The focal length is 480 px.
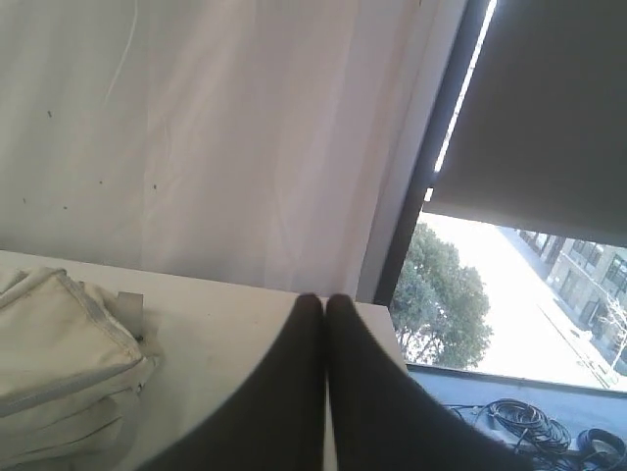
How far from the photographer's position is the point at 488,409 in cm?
197.9

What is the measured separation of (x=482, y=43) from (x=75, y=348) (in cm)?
99.4

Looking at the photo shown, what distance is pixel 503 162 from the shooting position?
1.222 m

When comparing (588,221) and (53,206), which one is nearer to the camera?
(53,206)

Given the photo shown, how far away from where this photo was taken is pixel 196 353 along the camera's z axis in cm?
78.2

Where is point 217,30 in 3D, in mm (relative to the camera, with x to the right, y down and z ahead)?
(-159, -306, 813)

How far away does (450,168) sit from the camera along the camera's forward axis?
1.213 metres

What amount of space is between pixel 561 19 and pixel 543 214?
19.62 inches

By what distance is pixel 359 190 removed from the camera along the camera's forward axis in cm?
95.7

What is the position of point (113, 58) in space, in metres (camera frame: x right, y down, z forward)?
(-0.332, -0.259, 0.812)

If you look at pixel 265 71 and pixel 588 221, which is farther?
pixel 588 221

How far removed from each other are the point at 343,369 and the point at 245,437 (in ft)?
0.079

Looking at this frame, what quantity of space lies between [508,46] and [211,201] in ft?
2.448

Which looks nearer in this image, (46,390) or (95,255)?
(46,390)

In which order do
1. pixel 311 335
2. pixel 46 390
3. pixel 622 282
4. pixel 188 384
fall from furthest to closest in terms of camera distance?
pixel 622 282 → pixel 188 384 → pixel 46 390 → pixel 311 335

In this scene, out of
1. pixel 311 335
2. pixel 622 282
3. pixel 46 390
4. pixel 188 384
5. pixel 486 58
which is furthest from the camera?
pixel 622 282

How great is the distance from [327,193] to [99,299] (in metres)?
0.446

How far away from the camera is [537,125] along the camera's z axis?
3.886 feet

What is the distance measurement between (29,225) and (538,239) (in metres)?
1.456

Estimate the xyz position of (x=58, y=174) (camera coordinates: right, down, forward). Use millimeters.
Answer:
(-461, -72, 884)

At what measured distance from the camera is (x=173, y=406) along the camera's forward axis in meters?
0.677

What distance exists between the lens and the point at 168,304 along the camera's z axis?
2.892 ft

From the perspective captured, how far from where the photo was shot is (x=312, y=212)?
3.162 ft
